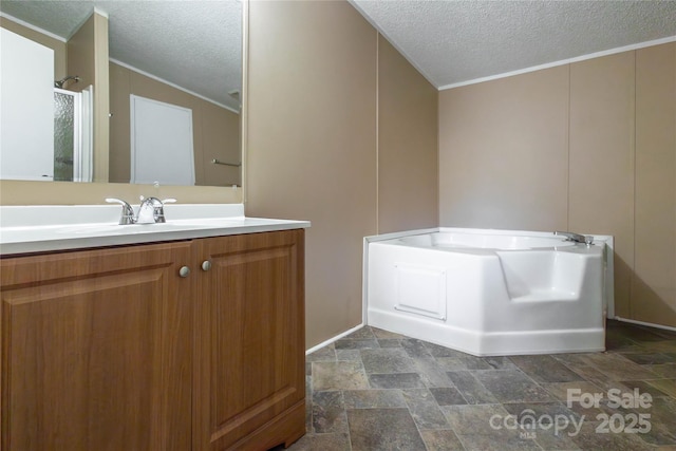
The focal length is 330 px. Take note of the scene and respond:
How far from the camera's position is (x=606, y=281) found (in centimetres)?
279

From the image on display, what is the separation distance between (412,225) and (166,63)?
2386mm

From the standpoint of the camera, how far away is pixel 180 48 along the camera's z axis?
4.86 ft

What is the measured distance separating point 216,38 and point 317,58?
681mm

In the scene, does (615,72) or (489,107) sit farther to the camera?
(489,107)

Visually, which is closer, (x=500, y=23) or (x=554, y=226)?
(x=500, y=23)

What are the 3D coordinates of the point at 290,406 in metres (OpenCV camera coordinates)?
(-0.18, 0.69, 1.24)

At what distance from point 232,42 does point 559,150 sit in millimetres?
2941

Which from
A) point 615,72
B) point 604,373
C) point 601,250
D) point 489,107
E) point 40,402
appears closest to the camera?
point 40,402

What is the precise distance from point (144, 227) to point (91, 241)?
0.37m

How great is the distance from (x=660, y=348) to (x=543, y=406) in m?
1.41

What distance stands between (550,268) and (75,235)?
2.50 metres

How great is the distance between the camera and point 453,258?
6.99ft

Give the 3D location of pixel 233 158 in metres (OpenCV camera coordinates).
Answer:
(-0.52, -0.33, 1.64)

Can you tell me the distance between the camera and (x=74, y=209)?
3.66ft

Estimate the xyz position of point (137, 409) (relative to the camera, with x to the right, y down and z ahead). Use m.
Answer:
(-0.50, 0.46, 0.81)

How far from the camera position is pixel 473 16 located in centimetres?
236

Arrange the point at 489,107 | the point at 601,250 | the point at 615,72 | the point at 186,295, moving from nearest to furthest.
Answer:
the point at 186,295, the point at 601,250, the point at 615,72, the point at 489,107

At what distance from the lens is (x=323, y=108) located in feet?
6.92

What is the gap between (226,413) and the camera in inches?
39.9

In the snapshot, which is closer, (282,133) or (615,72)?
(282,133)

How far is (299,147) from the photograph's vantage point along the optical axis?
1.93 m

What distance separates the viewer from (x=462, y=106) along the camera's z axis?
11.6 feet
